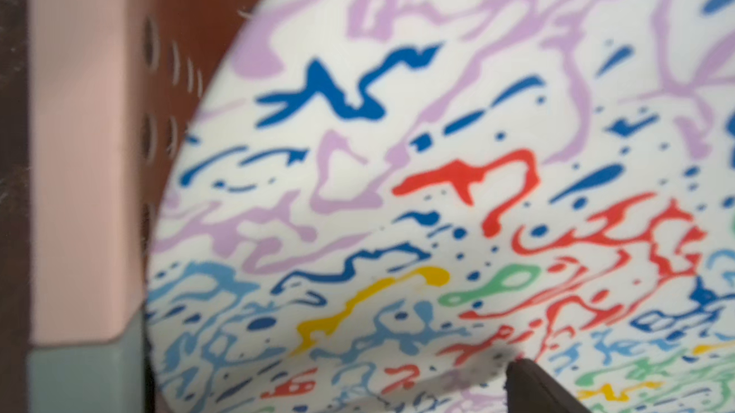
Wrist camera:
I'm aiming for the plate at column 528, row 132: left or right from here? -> right
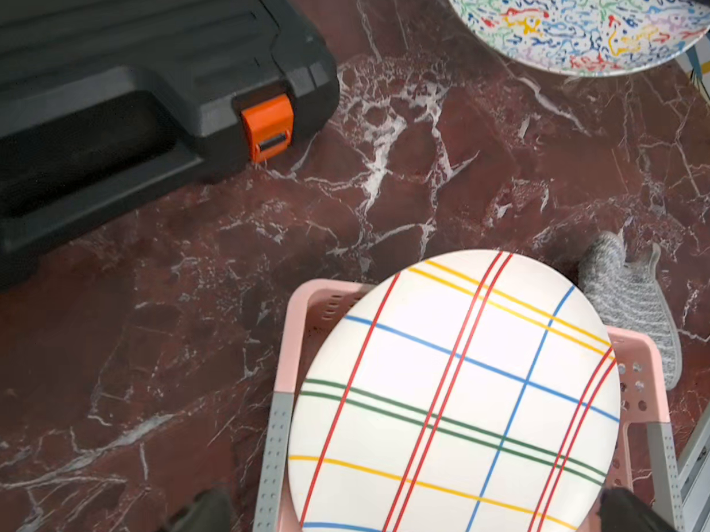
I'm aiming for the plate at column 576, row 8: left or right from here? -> right
